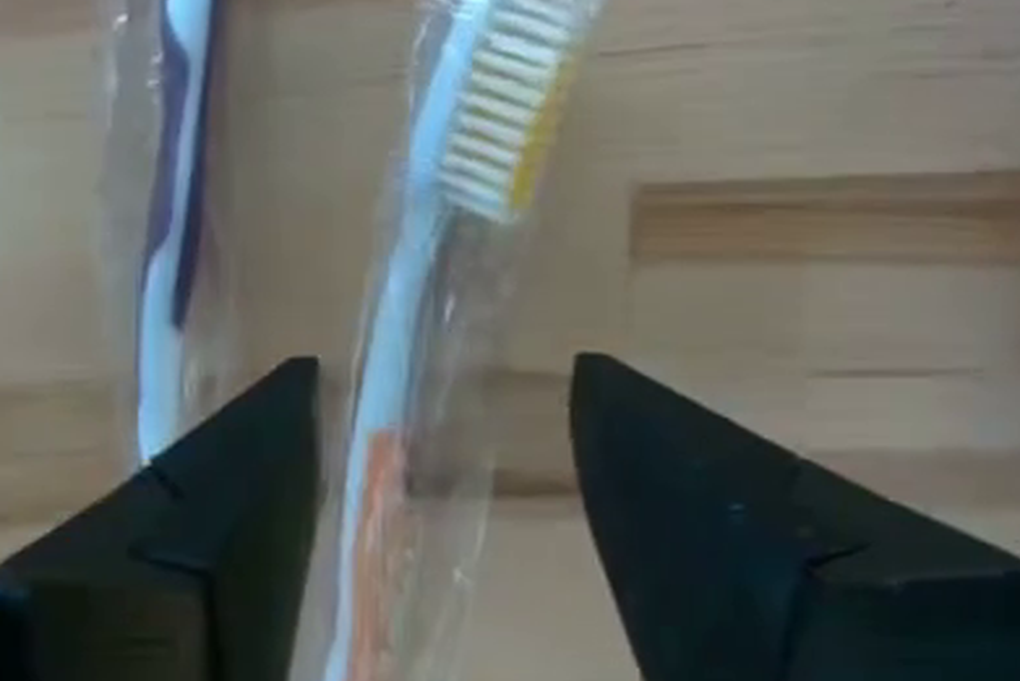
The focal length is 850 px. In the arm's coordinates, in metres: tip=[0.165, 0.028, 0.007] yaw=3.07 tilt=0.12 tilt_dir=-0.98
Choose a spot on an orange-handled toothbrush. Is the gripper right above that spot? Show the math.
Orange-handled toothbrush: at (408, 311)
Where the gripper would land: (465, 351)
Offset right in the image ≈ -0.008 m
Offset up in the image ≈ 0.006 m
Image right, in the arm's axes = (cos(yaw), sin(yaw)) = (cos(3.07), sin(3.07)) = (-0.997, 0.072)
Image up, in the arm's axes = (-sin(yaw), cos(yaw)) = (-0.072, -0.997)
Move = offset right × image right + offset up × image up = -0.008 × (-0.997, 0.072) + 0.006 × (-0.072, -0.997) = (0.008, -0.007) m
Goal = tip + move = (0.165, 0.028) + (0.008, -0.007) = (0.173, 0.021) m
Distance to move = √(0.008² + (-0.007)²) = 0.011 m
Lined up (within 0.02 m)? 0.011 < 0.02, so yes
